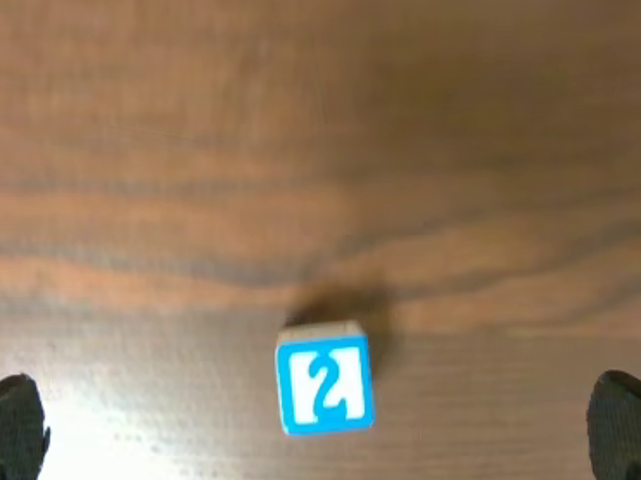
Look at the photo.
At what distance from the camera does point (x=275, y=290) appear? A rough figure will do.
Close to 8in.
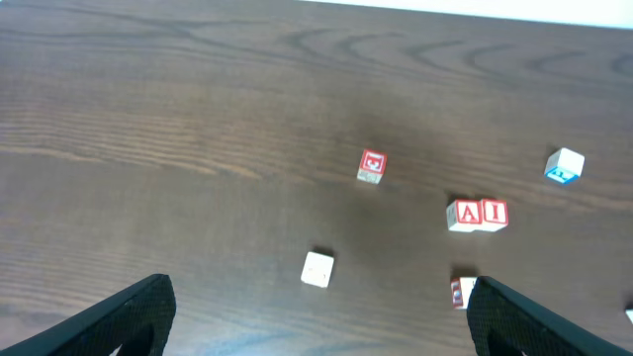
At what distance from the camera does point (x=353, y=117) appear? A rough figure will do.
Close to 18in.
